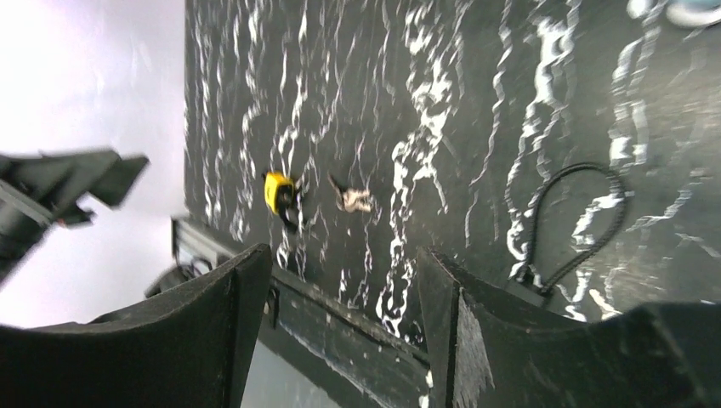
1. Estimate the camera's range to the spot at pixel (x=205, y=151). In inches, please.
28.3 inches
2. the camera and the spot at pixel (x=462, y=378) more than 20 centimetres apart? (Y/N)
N
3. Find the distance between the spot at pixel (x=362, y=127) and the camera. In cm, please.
42.9 centimetres
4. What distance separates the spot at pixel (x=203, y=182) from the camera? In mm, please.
735 millimetres
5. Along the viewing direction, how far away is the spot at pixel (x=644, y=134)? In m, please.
0.252 metres
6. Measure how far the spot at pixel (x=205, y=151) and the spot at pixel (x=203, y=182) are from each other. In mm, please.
62 millimetres
